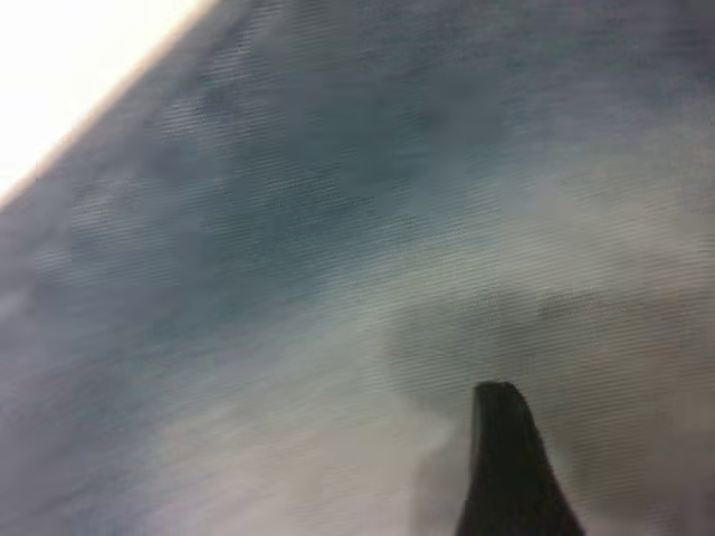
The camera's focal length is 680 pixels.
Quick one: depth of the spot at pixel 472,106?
15.6 centimetres
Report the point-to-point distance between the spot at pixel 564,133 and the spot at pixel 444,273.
4.1 centimetres
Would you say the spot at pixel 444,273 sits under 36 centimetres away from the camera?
yes
